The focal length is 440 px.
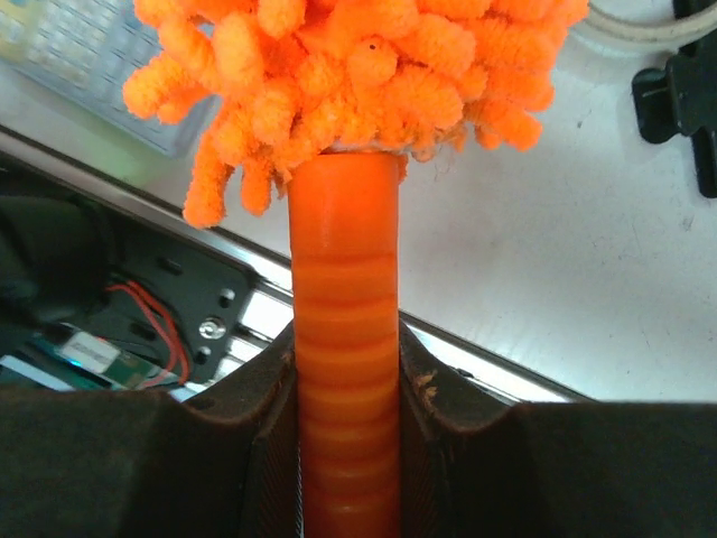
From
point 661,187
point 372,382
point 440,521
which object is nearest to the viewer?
point 440,521

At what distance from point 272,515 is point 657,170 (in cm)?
23.9

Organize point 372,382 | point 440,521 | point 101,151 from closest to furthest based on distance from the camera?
point 440,521
point 372,382
point 101,151

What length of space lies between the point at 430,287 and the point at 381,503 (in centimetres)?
14.9

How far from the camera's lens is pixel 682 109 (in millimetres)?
200

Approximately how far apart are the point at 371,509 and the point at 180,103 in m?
0.094

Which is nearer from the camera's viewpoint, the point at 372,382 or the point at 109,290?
the point at 372,382

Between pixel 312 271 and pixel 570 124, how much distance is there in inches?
7.41

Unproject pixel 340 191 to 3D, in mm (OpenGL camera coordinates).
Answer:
(-3, 16, -87)

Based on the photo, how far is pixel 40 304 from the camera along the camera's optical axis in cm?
18.7

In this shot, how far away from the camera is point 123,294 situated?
0.239 metres

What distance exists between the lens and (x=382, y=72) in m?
0.075

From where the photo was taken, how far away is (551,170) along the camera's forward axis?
22.4 centimetres

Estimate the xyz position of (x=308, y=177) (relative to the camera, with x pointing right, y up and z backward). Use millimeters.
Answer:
(-10, 19, -88)

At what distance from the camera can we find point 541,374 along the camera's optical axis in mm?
238

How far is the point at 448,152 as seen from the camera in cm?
22.7

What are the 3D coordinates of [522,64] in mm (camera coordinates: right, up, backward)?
(30, 38, -80)

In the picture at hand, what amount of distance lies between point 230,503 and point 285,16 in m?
0.071

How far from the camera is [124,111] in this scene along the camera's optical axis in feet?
0.724

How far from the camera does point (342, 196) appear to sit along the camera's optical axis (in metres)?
0.087

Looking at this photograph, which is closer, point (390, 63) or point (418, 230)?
point (390, 63)

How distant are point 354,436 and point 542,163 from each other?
0.184 metres
